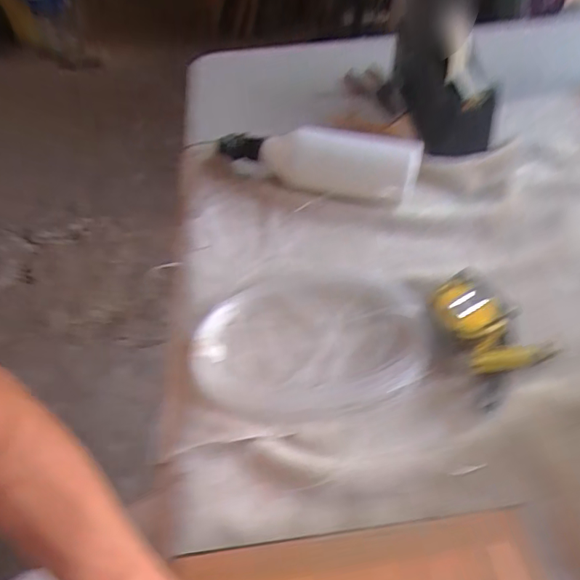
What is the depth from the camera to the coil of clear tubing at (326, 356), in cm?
43.7
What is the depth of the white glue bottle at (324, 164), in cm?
55.4
